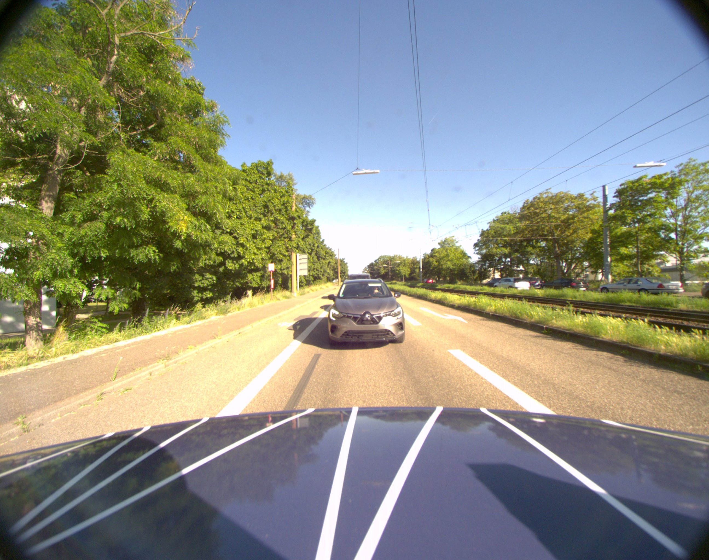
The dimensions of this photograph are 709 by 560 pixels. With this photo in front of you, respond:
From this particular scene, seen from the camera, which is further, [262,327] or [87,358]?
[262,327]

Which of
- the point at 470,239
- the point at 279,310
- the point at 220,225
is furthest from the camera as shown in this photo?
the point at 470,239

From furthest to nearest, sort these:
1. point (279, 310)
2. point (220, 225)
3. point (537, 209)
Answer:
point (537, 209), point (279, 310), point (220, 225)

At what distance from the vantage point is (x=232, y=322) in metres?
10.4

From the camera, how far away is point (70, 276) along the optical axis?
249 inches

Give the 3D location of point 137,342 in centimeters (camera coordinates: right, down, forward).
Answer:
(-639, 174, 729)

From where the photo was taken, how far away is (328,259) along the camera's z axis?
159ft

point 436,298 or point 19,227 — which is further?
point 436,298

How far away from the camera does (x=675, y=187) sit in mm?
22198

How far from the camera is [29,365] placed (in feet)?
16.8

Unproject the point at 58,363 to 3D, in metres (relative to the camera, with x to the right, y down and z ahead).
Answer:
(-6.49, 1.75, 5.43)

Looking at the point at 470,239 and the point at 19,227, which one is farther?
the point at 470,239

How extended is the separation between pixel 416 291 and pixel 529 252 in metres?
36.1

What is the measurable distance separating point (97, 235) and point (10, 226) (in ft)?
4.16

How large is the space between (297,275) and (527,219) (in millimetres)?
33469

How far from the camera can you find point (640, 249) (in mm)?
24769

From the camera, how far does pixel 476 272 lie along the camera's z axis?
6206cm

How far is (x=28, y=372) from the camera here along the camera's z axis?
4.94 meters

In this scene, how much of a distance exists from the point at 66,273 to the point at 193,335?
332 cm

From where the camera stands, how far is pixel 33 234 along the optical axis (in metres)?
5.25

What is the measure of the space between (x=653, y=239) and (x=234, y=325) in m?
40.2

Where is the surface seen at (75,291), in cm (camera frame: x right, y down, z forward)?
(-684, 22, 607)

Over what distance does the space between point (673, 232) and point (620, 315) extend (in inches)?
1101
